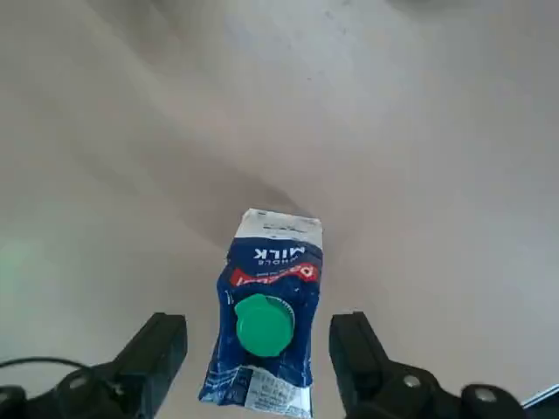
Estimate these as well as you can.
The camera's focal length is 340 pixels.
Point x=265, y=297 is one hundred eighty-four millimetres above the table.
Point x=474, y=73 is zero millimetres above the table.
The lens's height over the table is three hundred fifty millimetres.
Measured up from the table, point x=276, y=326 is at one hundred ninety-two millimetres.
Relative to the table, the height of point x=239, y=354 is one hundred eighty-nine millimetres.
